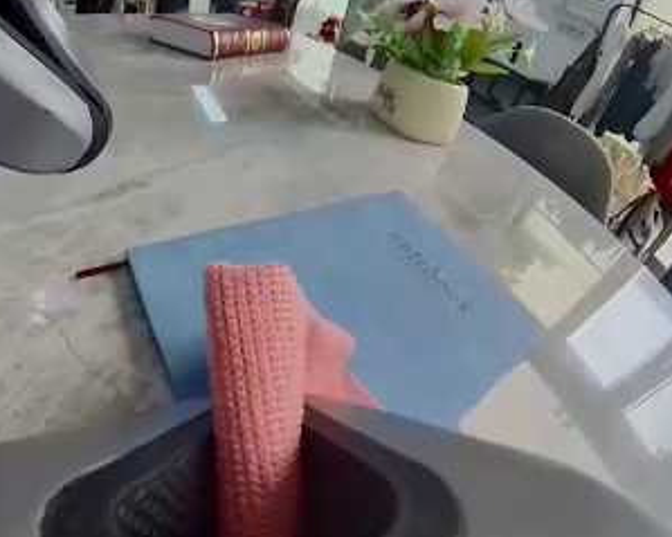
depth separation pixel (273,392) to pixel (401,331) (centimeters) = 10
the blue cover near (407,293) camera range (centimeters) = 20
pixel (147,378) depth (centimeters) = 12
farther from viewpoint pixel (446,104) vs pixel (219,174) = pixel (446,104)
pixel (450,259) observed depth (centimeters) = 24
